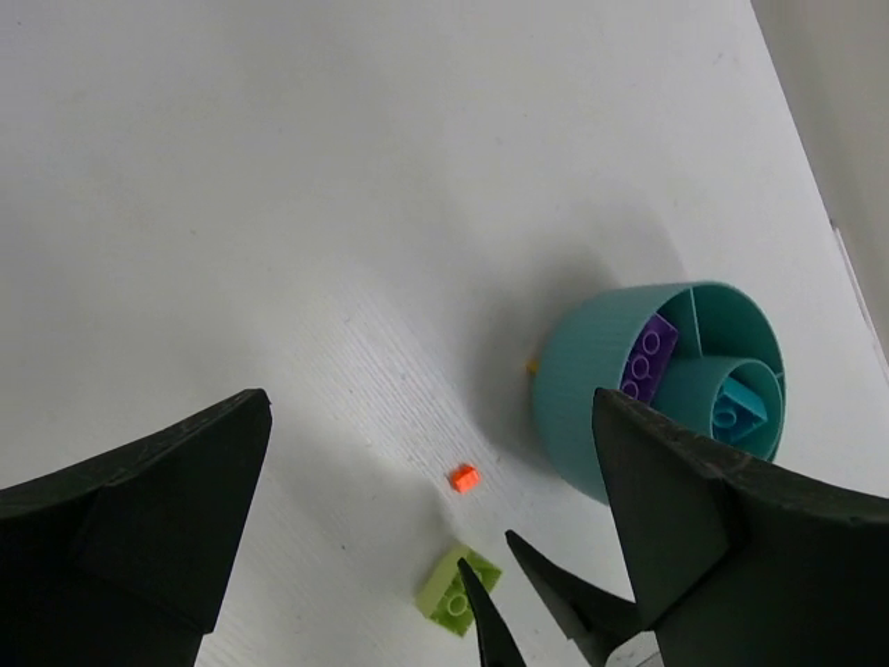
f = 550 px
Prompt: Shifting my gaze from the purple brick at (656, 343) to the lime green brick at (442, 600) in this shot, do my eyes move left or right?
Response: Left.

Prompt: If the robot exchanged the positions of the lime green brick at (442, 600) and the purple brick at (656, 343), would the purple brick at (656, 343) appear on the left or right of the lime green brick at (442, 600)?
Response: Left.

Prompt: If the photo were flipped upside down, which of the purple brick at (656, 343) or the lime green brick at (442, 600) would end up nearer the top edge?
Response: The lime green brick.

